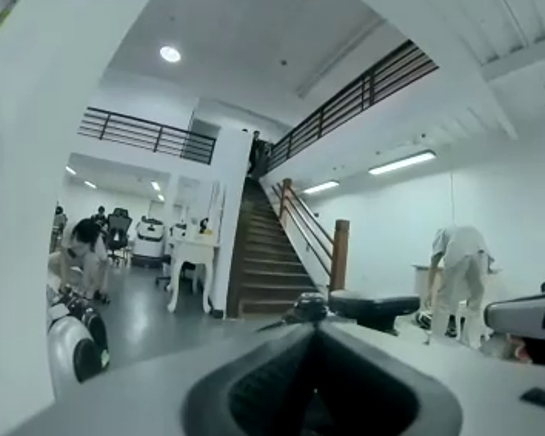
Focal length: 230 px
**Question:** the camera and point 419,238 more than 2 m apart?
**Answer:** yes

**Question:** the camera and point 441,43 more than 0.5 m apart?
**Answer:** yes

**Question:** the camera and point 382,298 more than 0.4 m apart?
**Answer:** no

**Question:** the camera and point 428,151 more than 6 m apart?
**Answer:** no

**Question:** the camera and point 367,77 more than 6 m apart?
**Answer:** no

